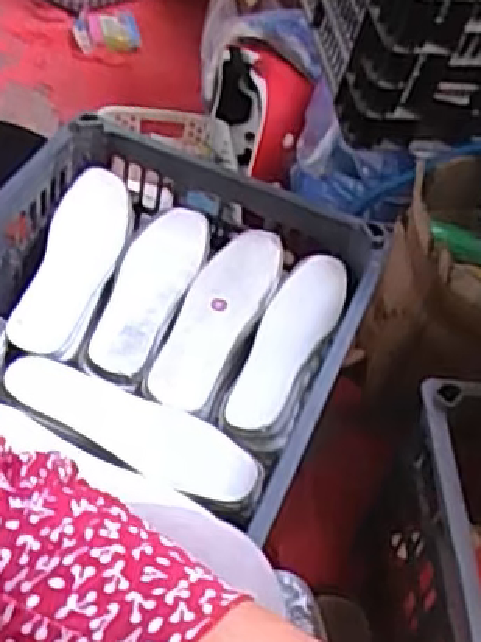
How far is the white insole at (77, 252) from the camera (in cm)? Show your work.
Edge pixels: (112, 172), (35, 354)
Actual size ≈ 18.9 cm
Size in the image = √((112 - 35)² + (354 - 172)²) = 198 px
Focal length ≈ 880 px
Depth = focal length · actual size / size in the image = 880 · 18.9 / 198 = 84.0 cm
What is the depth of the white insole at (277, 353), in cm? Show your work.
Edge pixels: (332, 256), (246, 447)
Actual size ≈ 19.0 cm
Size in the image = √((332 - 246)² + (447 - 256)²) = 209 px
Depth = focal length · actual size / size in the image = 880 · 19.0 / 209 = 80.0 cm
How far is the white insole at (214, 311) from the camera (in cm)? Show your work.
Edge pixels: (264, 230), (168, 406)
Actual size ≈ 18.8 cm
Size in the image = √((264 - 168)² + (406 - 230)²) = 200 px
Depth = focal length · actual size / size in the image = 880 · 18.8 / 200 = 82.7 cm
